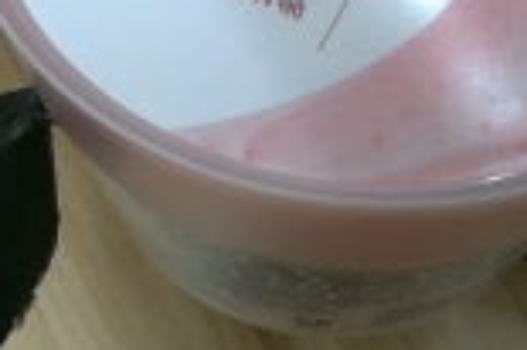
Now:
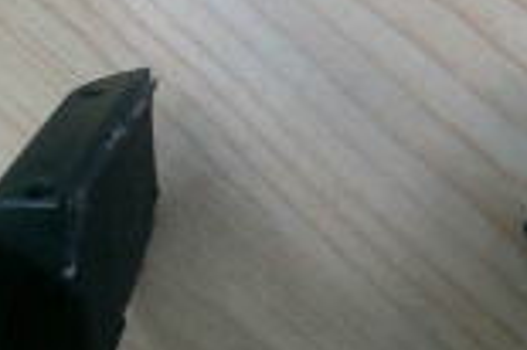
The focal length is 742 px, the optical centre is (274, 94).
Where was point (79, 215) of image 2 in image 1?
on the gripper
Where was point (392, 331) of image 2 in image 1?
out of view
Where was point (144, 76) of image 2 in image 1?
on the gripper
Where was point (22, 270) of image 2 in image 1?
on the gripper
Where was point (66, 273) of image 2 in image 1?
on the gripper
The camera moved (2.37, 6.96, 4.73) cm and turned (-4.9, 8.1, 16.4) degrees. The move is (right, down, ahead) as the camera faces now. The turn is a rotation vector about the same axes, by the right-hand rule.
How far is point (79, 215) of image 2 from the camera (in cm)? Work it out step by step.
Match in image 1: it moves with the camera, so can't triangulate
Estimated depth ~ 6.5 cm
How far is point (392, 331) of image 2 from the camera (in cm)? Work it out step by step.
Match in image 1: out of view, so can't triangulate
Estimated depth ~ 10.2 cm
